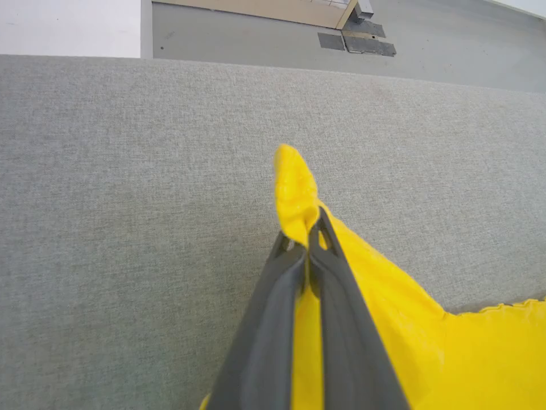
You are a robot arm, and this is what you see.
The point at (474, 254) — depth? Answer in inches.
7.9 in.
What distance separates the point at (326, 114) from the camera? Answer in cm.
20.8 cm.
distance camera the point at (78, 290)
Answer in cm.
13.9 cm.
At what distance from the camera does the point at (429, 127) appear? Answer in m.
0.233 m.
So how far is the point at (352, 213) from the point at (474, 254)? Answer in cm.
10.7 cm.
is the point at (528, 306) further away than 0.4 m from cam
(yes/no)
No.
